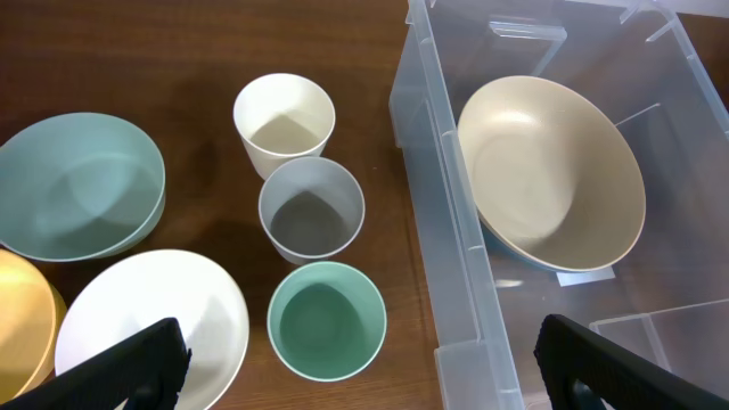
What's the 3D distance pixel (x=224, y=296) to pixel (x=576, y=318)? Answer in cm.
about 33.9cm
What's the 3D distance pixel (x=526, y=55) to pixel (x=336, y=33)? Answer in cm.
about 21.7cm
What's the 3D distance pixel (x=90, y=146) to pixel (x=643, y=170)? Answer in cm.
about 53.6cm
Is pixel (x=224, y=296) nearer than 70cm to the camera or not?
yep
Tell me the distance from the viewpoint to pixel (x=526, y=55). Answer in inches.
about 15.4in
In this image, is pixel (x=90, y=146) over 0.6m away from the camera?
nope
